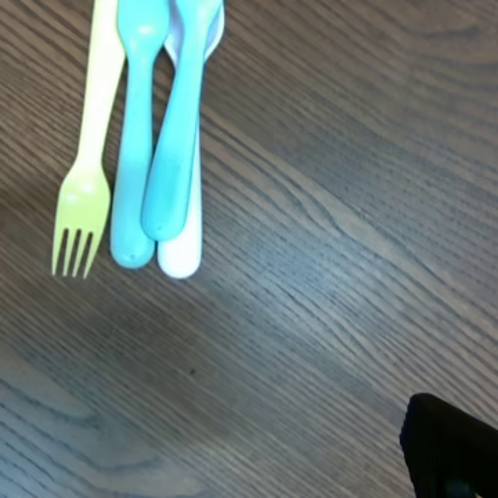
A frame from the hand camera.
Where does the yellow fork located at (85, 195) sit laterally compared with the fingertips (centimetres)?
Probably 5.0cm to the left.

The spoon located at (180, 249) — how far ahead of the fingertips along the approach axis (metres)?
About 0.130m along the axis.

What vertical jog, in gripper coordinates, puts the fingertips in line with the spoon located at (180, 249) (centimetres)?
The gripper should go 2.5cm down.

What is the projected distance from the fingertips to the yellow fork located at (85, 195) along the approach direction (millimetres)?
Around 141mm forward.

